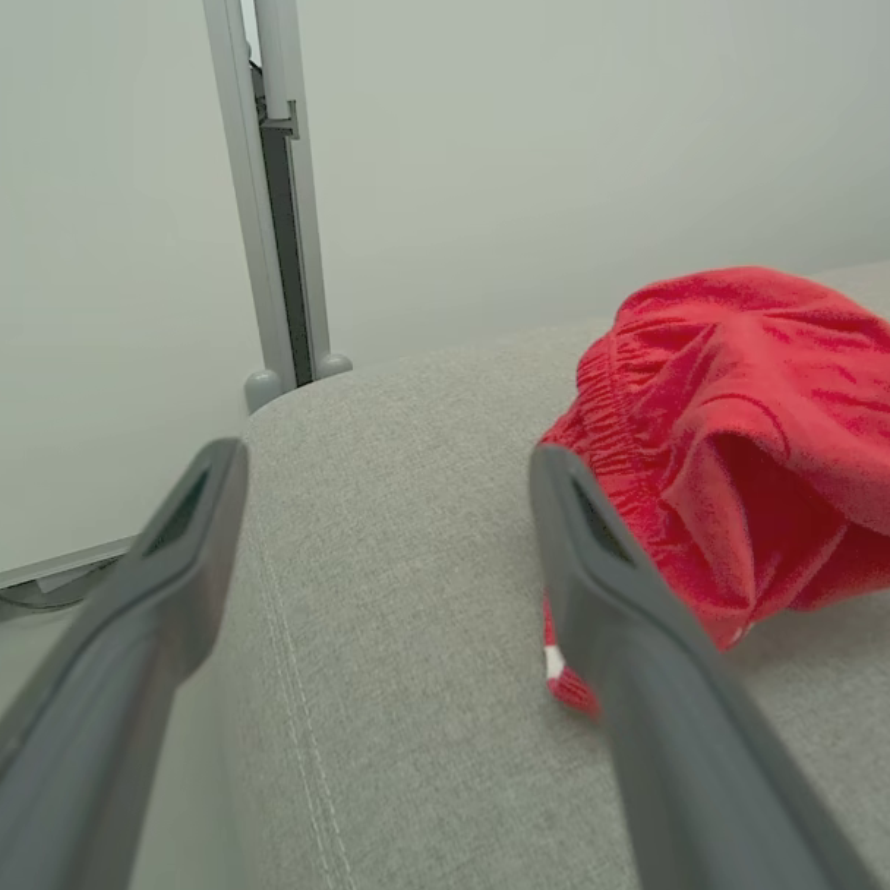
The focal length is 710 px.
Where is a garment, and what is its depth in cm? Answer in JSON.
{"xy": [760, 434], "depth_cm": 16.7}
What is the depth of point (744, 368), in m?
0.185
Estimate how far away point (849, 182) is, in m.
0.921
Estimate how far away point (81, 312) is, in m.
0.659
